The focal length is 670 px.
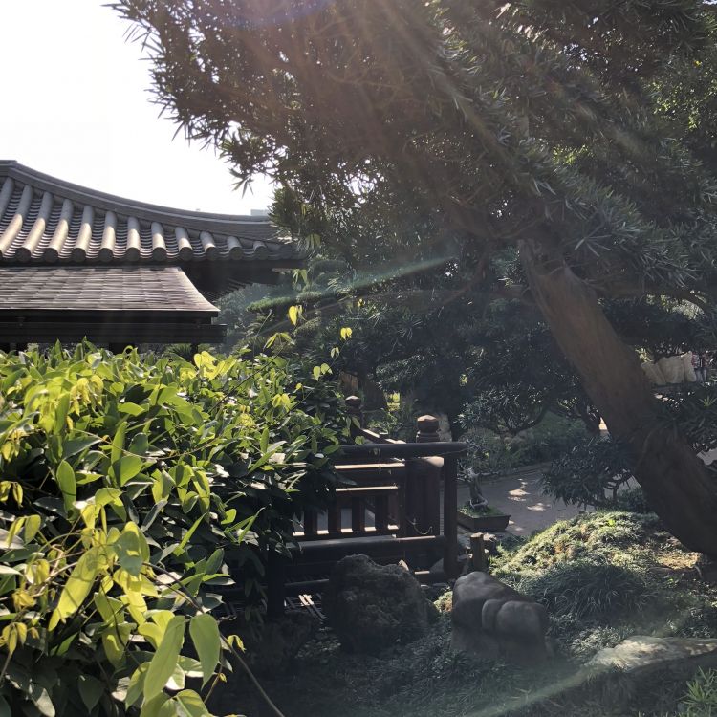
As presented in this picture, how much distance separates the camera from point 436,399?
1130cm

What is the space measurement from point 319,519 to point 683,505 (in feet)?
16.7

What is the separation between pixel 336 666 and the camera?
433 centimetres

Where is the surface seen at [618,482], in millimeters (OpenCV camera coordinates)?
(2162, 1031, 5609)

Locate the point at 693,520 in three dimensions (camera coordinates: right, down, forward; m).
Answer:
(2.62, 1.27, 5.26)

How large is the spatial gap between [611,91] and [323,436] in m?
4.24

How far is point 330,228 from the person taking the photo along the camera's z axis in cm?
541

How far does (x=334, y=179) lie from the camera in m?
5.23

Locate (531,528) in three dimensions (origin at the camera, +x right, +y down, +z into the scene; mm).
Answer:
(2465, 2424, 9617)

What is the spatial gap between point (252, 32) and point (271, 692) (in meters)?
4.19

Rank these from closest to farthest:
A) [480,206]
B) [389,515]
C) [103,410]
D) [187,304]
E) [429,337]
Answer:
[103,410], [187,304], [480,206], [389,515], [429,337]

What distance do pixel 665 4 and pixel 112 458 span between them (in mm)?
4911

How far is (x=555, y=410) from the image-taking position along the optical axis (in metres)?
7.91

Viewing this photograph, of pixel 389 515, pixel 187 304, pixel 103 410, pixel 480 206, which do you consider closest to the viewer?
pixel 103 410

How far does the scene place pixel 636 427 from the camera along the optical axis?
17.3 ft

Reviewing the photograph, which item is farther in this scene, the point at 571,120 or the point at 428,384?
the point at 428,384

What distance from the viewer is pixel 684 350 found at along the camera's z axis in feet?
21.0

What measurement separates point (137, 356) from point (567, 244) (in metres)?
3.33

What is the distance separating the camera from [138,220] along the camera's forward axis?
6.76m

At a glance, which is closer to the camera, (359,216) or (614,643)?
(614,643)

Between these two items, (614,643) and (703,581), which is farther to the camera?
(703,581)

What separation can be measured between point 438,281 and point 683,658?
446 cm

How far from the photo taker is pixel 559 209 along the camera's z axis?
4.77 meters
